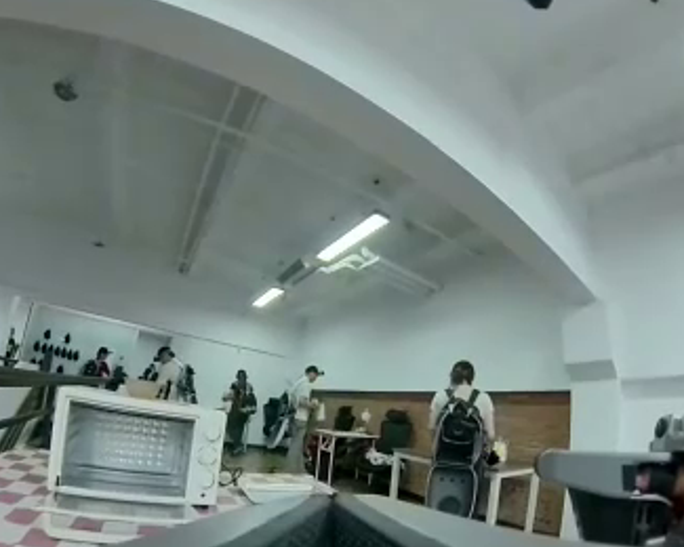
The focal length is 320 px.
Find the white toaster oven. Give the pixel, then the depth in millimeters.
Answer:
(131, 447), 766 millimeters

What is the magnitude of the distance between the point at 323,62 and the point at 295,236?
3683mm

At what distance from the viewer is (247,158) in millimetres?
3348

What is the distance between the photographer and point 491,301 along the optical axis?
3.445m

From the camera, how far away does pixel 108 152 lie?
10.809 feet

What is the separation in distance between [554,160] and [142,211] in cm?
520.8

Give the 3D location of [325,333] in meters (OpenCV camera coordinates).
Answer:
(-0.334, 1.177, 6.186)

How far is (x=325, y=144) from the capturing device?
3.109 metres

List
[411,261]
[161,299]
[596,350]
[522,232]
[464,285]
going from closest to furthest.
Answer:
[522,232], [596,350], [464,285], [411,261], [161,299]

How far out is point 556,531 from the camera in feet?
6.276

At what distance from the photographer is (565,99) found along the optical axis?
208.8 centimetres

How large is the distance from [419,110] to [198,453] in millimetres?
1550

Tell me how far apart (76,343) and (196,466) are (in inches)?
254.71

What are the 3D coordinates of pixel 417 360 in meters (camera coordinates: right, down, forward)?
(1.025, 1.141, 4.060)

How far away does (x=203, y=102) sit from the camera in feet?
9.022

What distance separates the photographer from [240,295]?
20.425 feet

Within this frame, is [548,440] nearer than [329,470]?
Yes

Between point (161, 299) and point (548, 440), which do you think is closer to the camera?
point (548, 440)
